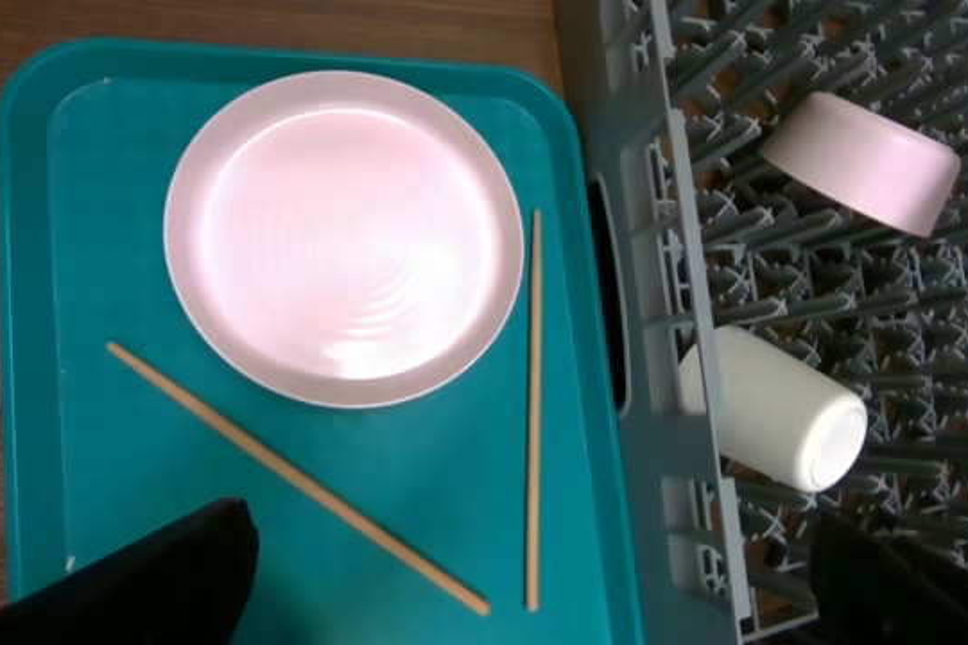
Centering the tool tip on the plate located at [345, 217] calls for a sideways translation of 10.8 centimeters left.
The remaining forward travel before the fingers are even with the plate located at [345, 217] is 25.2 centimeters.
